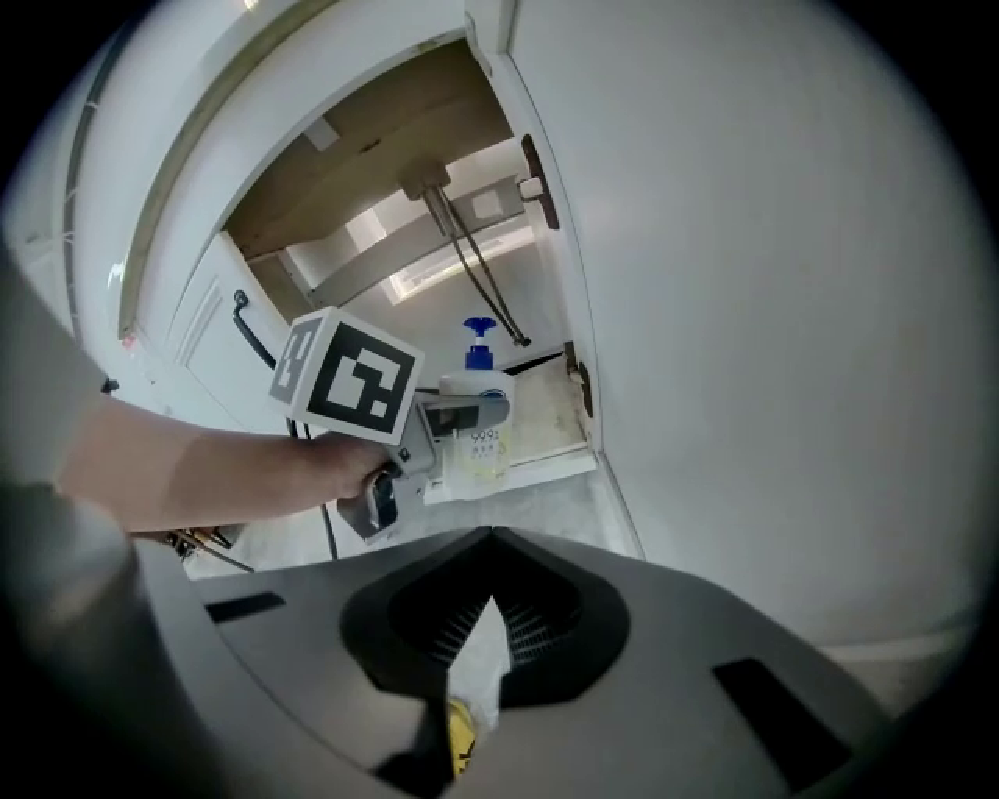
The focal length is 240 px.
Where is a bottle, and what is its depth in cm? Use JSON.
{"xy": [476, 462], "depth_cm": 24.5}
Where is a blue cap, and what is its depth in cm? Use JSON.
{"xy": [476, 359], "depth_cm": 24.6}
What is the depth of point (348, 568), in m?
0.058
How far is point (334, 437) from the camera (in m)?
0.145
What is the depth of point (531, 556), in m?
0.076
